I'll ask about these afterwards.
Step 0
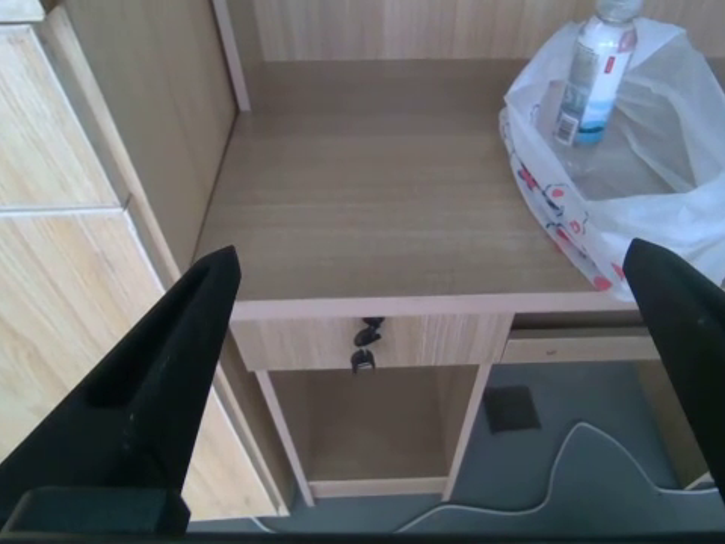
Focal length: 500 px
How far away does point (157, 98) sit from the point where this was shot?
41.9 cm.
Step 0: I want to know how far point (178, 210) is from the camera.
45.9 cm.
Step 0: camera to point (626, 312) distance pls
53.1 cm.
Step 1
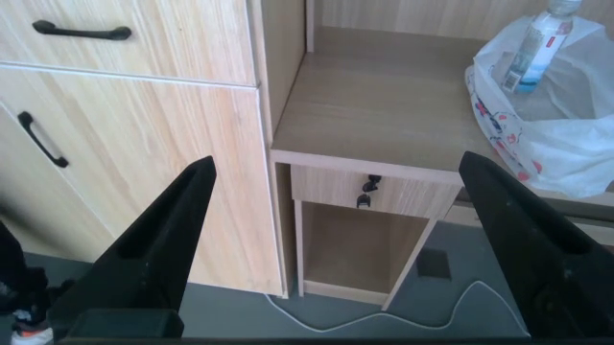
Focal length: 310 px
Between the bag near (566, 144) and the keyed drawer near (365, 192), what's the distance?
28.4 cm.
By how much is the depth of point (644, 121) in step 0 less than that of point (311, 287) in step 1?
39.5 cm.
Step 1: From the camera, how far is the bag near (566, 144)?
38.5 cm.
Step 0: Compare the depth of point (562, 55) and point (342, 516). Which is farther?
Point (342, 516).
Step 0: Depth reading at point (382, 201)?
54.0 cm.
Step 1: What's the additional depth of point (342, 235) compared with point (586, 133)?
66.5 cm.
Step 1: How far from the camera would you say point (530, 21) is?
53.5 cm.
